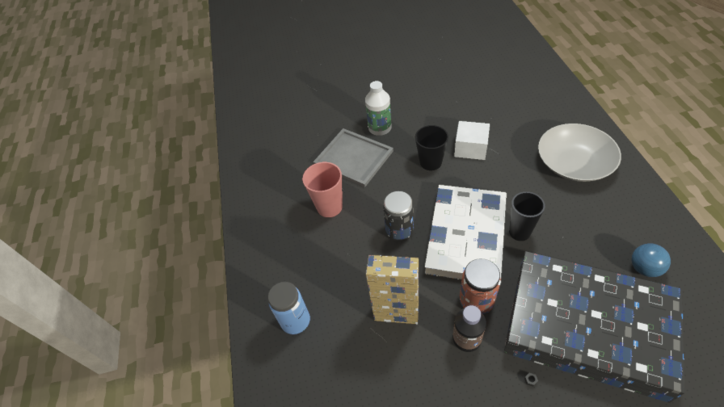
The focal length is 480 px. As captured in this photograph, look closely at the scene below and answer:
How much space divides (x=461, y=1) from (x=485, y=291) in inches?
45.43

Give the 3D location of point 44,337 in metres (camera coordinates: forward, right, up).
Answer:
(1.584, -1.057, -0.446)

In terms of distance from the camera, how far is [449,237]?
3.386 ft

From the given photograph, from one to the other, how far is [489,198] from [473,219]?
7.1cm

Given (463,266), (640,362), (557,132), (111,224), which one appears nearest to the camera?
(640,362)

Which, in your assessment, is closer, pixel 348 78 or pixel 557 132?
pixel 557 132

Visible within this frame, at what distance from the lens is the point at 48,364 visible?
1930 mm

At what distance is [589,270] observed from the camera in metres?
0.917

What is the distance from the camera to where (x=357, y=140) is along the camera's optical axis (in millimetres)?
1272

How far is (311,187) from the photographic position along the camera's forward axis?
1106mm

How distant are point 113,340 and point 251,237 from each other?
1183 mm

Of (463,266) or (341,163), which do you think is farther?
(341,163)

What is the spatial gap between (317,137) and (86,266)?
154.6 cm

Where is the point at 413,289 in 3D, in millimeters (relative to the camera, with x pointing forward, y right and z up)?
(831, 90, -150)

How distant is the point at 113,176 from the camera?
254.6 centimetres

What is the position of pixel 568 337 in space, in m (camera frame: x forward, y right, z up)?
(0.844, 0.367, -0.238)

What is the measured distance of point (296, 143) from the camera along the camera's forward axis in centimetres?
129.2

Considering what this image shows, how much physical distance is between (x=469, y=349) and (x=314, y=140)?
0.682 meters

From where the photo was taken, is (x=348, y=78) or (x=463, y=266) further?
(x=348, y=78)

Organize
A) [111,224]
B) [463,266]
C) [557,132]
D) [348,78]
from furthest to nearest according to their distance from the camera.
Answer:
[111,224] → [348,78] → [557,132] → [463,266]

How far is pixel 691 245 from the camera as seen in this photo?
994 mm

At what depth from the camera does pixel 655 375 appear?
2.600ft

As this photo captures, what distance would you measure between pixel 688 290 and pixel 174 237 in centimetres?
202.6
